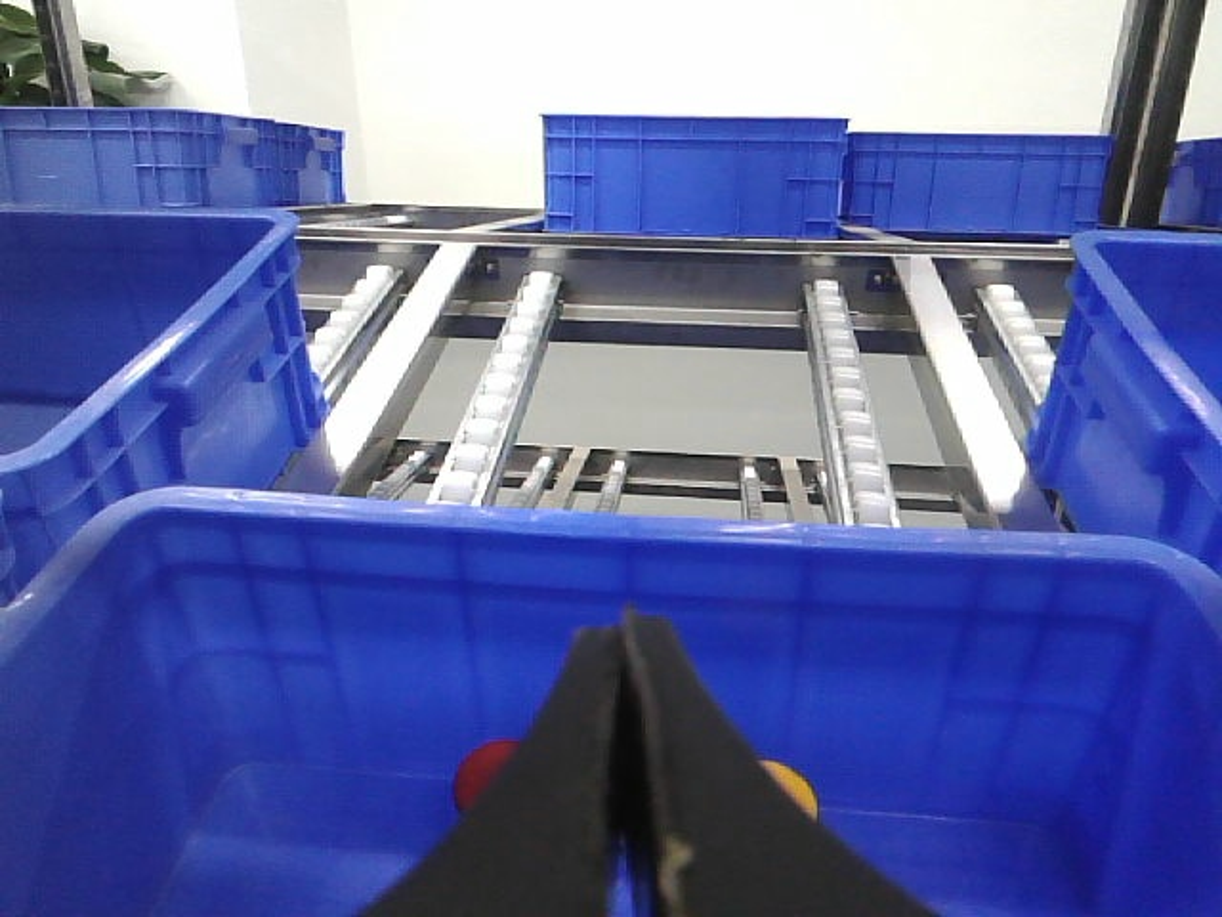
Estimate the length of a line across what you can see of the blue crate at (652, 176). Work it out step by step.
Actual size ≈ 42.1 cm
Edge pixels: (546, 174), (838, 178)
Apparent size = √((838 − 546)² + (178 − 174)²) = 292 px
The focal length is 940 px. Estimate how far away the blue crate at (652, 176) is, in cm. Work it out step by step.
Depth = focal length × actual size ÷ apparent size = 940 × 42.1 ÷ 292 = 135.5 cm
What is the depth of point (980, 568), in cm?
35.9
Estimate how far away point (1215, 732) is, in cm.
32.0
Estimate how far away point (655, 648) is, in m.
0.106
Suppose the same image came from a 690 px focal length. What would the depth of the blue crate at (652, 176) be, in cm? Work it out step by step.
Depth = focal length × actual size ÷ apparent size = 690 × 42.1 ÷ 292 = 99.5 cm
